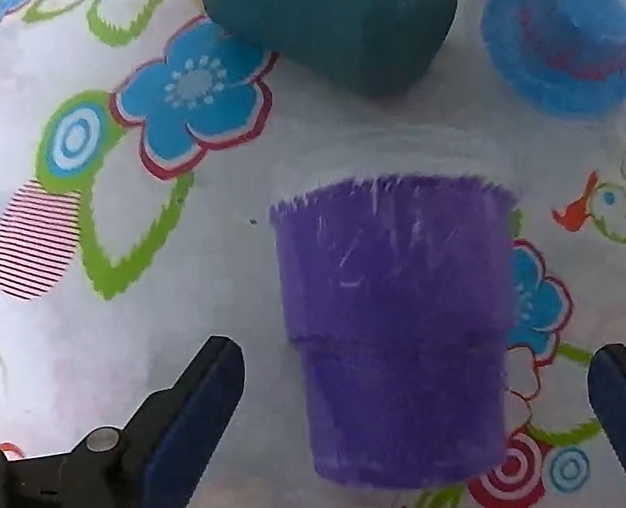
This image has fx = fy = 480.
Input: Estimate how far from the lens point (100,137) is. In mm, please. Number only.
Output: 211
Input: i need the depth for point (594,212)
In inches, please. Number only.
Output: 6
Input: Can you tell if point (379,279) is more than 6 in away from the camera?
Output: no
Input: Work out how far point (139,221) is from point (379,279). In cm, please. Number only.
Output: 13
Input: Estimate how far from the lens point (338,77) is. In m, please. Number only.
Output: 0.18
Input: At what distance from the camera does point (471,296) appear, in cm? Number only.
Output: 10
